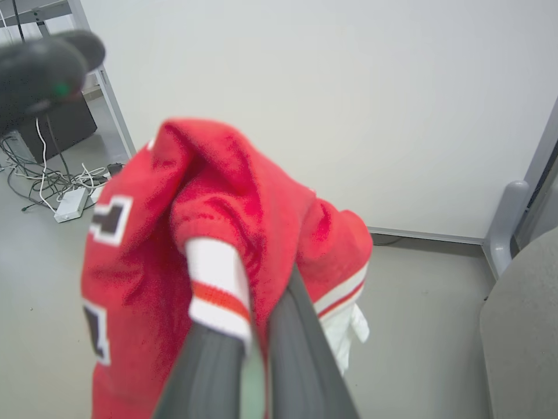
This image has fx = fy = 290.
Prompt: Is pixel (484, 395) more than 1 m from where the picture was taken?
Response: No

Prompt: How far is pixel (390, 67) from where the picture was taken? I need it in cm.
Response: 53.5 cm

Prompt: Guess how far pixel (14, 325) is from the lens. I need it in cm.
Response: 68.2 cm

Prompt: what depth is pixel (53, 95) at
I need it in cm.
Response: 6.8 cm

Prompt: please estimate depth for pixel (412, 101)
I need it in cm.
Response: 56.0 cm

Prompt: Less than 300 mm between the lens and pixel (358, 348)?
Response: No

